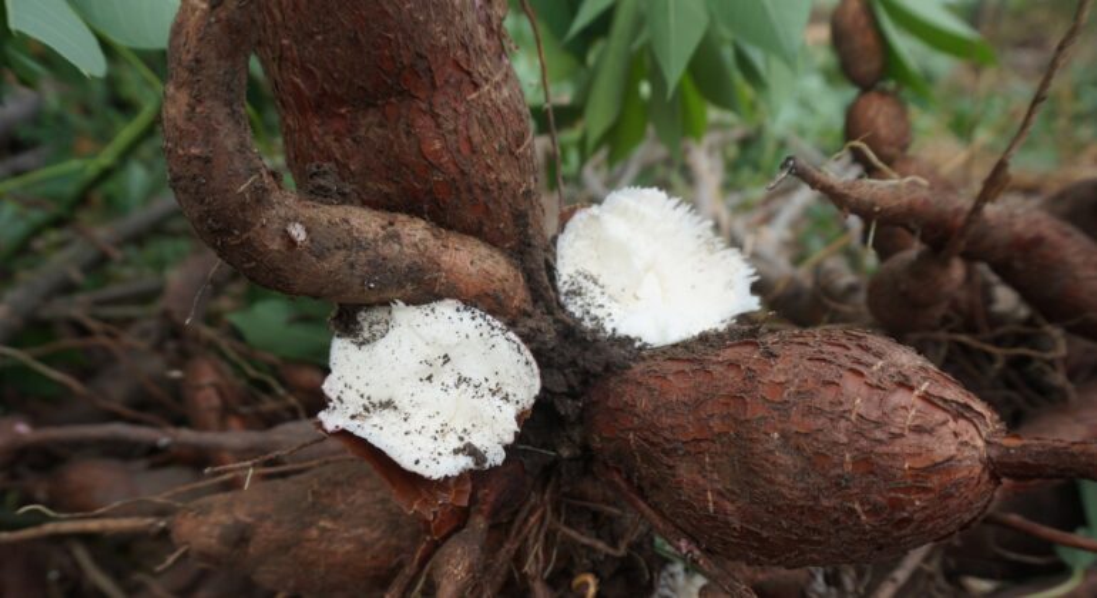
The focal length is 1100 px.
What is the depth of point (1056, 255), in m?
0.47
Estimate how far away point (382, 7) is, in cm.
35.2
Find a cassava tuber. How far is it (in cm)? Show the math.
Position in the image: (915, 289)
Edge pixels: (872, 313), (963, 264)
Size in the image = sqrt((963 - 872)^2 + (313 - 264)^2) = 103 px
Real size: about 4.5 cm
Depth = focal length * real size / size in the image = 1100 * 4.5 / 103 = 48.1 cm
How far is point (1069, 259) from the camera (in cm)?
47.2
